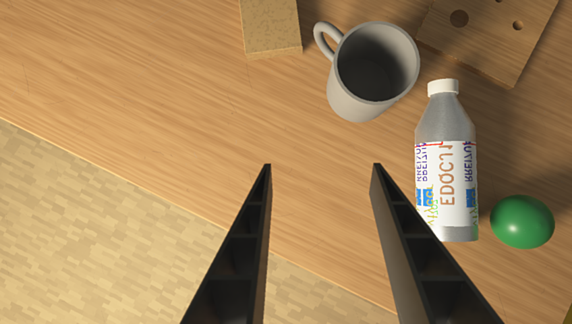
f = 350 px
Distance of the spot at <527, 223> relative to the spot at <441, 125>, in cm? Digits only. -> 12.5
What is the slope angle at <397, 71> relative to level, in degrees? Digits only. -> 90
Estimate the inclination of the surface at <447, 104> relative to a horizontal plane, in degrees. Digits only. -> 28
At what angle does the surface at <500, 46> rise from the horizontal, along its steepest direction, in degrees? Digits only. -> 0
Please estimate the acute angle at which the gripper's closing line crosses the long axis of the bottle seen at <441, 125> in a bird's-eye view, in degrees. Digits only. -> 90
